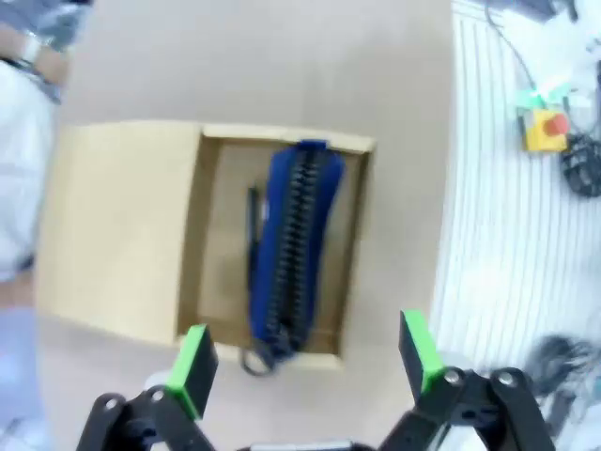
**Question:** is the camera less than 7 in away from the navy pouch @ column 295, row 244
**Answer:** no

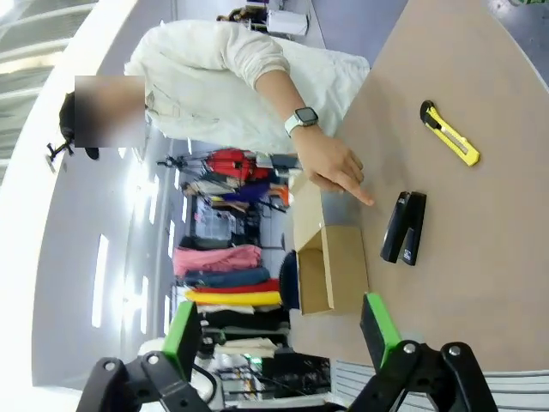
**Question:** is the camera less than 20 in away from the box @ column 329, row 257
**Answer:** no

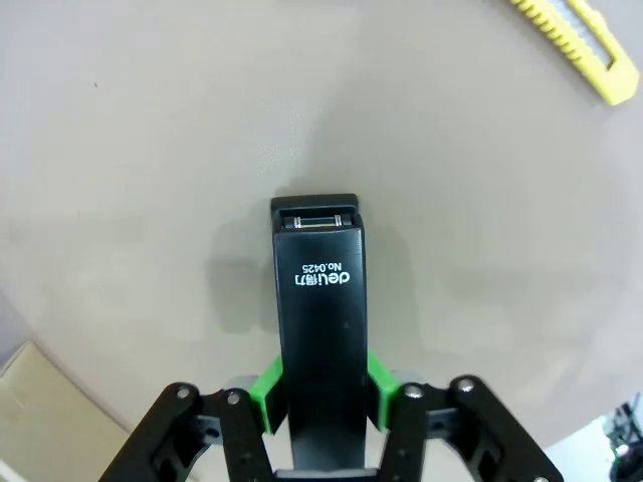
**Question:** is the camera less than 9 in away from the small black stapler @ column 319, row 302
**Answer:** yes

